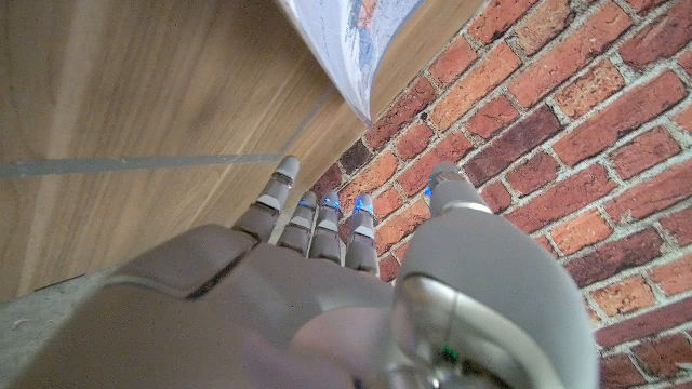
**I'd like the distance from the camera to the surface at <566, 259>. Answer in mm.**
485

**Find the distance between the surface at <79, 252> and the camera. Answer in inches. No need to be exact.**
11

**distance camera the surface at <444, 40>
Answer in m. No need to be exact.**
0.49

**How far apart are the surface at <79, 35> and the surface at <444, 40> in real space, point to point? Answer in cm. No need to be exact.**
54

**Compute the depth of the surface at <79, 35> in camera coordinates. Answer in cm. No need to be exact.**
14

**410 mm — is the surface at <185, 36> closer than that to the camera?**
Yes.

